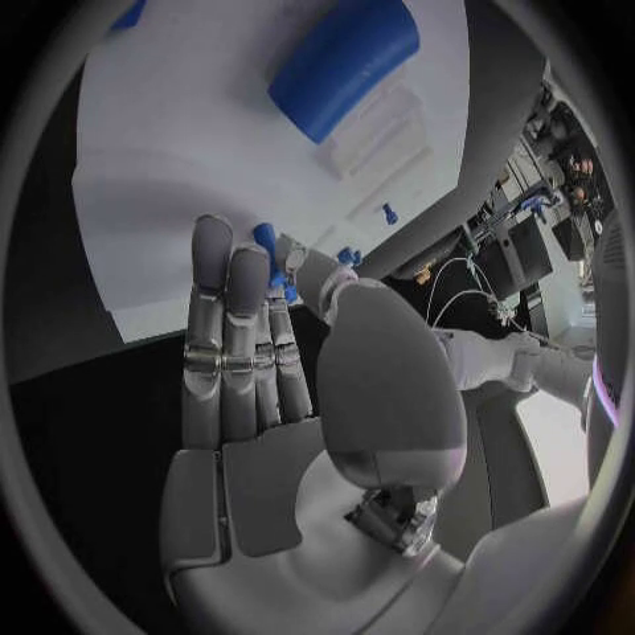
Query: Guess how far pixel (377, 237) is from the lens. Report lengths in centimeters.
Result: 27.7
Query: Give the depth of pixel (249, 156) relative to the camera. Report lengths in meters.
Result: 0.082
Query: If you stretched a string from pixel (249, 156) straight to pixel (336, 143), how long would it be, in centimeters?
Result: 5.8
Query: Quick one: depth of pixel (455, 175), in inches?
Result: 7.1
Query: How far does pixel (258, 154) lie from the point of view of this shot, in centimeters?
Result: 8.3
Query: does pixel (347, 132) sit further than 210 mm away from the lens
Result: no
